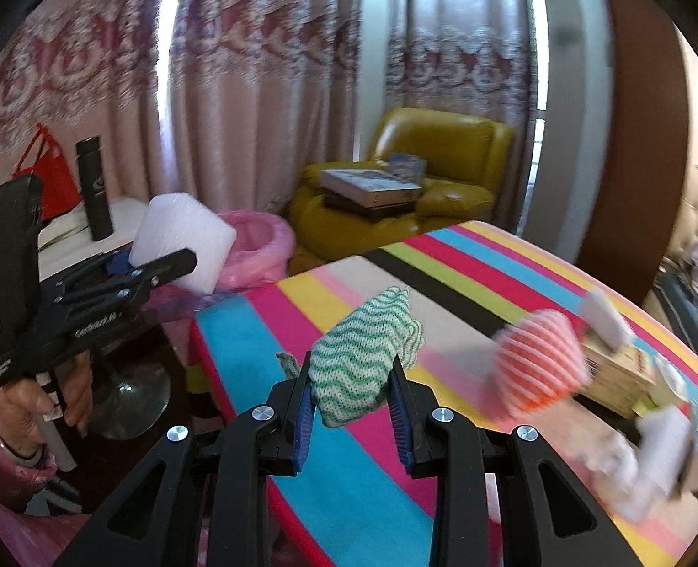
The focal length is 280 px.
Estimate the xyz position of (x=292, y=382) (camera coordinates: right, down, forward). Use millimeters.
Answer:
(-20, 35, 96)

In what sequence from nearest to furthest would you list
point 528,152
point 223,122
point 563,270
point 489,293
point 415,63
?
point 489,293 < point 563,270 < point 223,122 < point 528,152 < point 415,63

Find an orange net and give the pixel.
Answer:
(538,361)

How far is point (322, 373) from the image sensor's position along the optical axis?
10.1cm

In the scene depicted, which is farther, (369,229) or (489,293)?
(369,229)

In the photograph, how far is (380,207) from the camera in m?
1.139

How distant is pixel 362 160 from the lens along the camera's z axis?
1.752 metres

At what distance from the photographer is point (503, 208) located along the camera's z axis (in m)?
1.537

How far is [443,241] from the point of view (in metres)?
0.474

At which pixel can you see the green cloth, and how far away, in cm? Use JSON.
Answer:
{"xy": [360, 356], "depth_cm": 10.3}

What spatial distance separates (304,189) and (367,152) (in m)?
0.662

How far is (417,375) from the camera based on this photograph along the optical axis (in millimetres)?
231

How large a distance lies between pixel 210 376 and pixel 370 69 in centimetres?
197.3

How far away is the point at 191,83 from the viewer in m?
0.758

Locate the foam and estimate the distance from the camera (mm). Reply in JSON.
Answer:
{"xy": [182, 242], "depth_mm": 175}

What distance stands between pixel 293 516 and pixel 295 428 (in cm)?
12.0

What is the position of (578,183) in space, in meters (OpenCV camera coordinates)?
(1.185, -0.530, 1.034)

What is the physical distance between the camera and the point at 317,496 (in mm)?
142

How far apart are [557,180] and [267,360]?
5.240 feet

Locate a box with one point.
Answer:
(620, 374)
